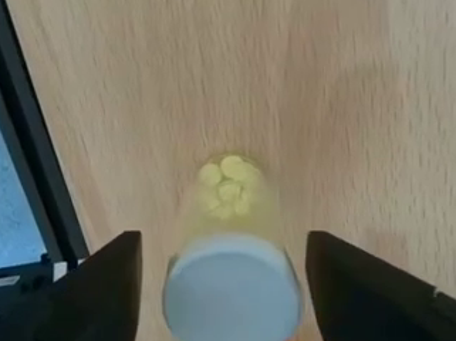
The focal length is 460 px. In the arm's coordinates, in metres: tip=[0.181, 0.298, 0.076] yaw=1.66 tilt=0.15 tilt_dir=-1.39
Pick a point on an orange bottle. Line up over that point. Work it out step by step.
Orange bottle: at (232, 297)
Spot straight below the gripper: (232, 247)
Gap right in the picture: about 0.001 m
Gap up in the picture: about 0.005 m (as if seen from straight overhead; perspective puts the point's pixel below the landing spot)
Picture right, in the arm's axes = (cos(yaw), sin(yaw)) = (cos(1.66), sin(1.66)) = (-0.089, 0.996)
Picture up, in the arm's axes = (-sin(yaw), cos(yaw)) = (-0.996, -0.089)
Move = gap right * picture right + gap up * picture up = 0.001 * (-0.089, 0.996) + 0.005 * (-0.996, -0.089) = (-0.005, 0.001) m
Goal = tip + move = (0.181, 0.298) + (-0.005, 0.001) = (0.176, 0.299) m
Length of the move = sqrt((-0.005)^2 + 0.001^2) = 0.005 m
Lined up before the move (within 0.02 m)? 0.005 < 0.02, so yes
